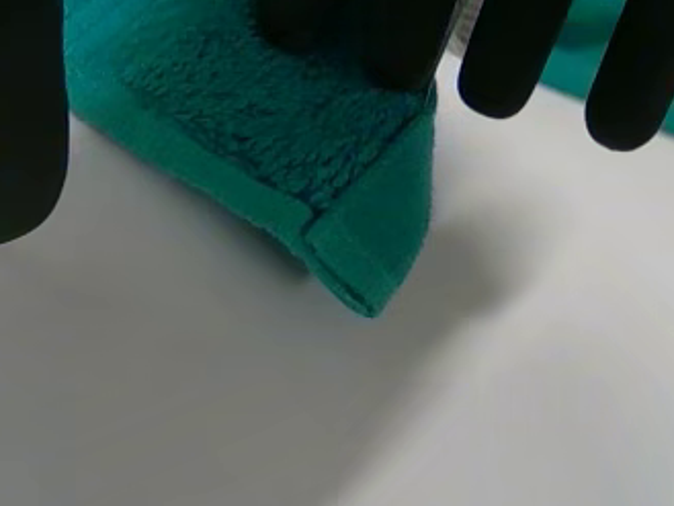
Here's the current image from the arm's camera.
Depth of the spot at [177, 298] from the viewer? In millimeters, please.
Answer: Approximately 134 millimeters.
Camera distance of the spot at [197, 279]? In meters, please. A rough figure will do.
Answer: Its depth is about 0.14 meters.
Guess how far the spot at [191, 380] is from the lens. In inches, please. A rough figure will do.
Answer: Maybe 5 inches.
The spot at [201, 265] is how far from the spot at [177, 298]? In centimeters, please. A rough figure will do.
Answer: Just about 1 centimeter.
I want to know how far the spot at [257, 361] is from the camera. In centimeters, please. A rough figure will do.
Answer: The spot at [257, 361] sits about 14 centimeters away.
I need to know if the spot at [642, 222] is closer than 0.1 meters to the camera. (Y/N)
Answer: N
